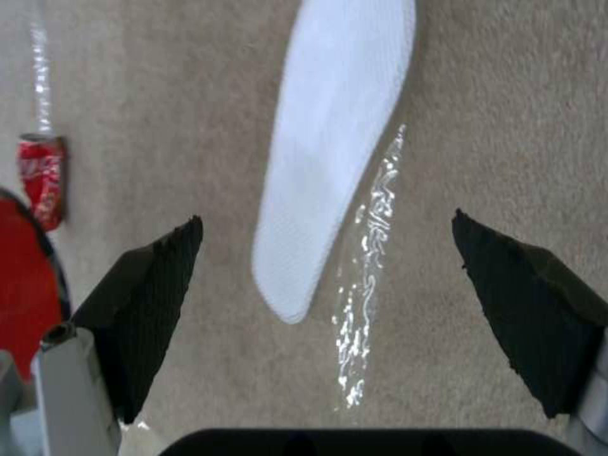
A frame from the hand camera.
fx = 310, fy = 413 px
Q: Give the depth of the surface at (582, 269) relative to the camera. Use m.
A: Close to 0.209 meters.
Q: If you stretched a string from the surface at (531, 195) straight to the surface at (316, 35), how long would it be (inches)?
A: Looks like 7.5 inches.
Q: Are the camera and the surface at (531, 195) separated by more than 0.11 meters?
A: yes
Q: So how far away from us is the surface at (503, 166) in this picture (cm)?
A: I'd say 22.3 centimeters.
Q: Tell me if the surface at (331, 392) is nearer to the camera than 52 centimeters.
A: yes
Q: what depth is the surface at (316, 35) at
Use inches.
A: Somewhere near 10.4 inches.
